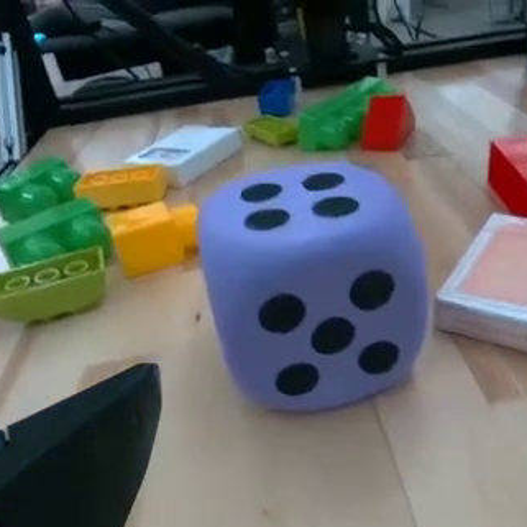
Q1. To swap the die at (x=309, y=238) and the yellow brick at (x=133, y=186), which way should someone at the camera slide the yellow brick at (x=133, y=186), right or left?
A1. right

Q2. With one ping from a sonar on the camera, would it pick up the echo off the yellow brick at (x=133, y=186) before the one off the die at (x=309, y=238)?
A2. no

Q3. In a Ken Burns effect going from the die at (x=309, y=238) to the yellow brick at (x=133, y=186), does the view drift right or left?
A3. left

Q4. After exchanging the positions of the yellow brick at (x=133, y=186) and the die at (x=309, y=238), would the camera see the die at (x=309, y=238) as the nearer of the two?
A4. no

